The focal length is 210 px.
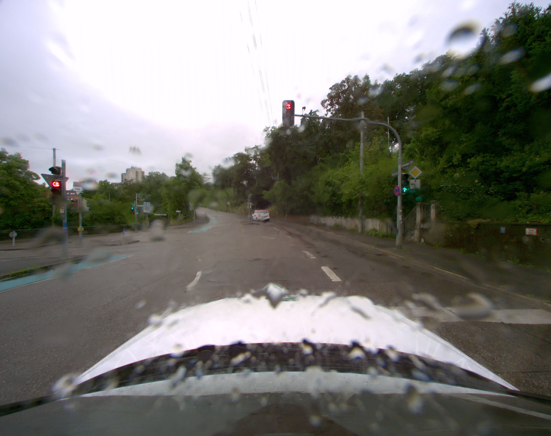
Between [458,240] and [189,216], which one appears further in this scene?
[189,216]

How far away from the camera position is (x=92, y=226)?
22.9 metres

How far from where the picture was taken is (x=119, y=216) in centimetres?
2514

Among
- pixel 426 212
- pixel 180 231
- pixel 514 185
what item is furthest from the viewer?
pixel 180 231

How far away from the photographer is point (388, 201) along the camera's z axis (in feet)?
42.4

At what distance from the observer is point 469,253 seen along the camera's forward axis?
24.7 ft

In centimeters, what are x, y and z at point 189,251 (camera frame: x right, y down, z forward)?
(-416, 159, 960)

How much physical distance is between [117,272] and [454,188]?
1233 cm

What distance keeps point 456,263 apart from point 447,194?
369 centimetres

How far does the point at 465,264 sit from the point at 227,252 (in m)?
8.33

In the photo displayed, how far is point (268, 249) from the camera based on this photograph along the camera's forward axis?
9744 millimetres

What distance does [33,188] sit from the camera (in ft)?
74.4

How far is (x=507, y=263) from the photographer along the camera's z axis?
6.10m

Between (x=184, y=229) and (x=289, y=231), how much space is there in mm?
13035

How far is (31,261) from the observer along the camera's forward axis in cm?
846

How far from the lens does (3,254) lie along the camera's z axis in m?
11.7

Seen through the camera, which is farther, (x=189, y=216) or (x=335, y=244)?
(x=189, y=216)

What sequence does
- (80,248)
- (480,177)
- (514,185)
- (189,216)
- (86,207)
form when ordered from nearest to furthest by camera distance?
1. (514,185)
2. (480,177)
3. (80,248)
4. (86,207)
5. (189,216)

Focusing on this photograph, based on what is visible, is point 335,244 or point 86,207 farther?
point 86,207

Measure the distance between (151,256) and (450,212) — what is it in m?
12.6

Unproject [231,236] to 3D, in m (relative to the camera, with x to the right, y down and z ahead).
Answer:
(-3.53, 1.44, 15.16)

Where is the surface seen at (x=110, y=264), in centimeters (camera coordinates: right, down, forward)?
(-614, 171, 751)

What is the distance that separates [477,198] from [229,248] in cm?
1025
